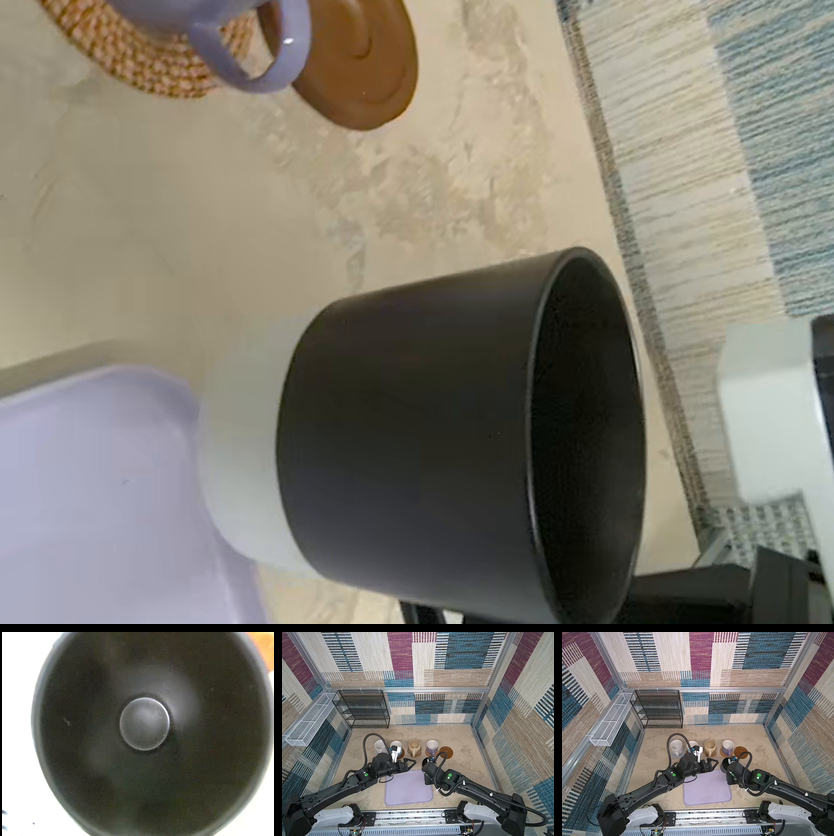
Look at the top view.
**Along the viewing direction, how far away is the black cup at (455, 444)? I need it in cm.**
~17.4 cm.

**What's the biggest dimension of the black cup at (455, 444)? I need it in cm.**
~12.4 cm.

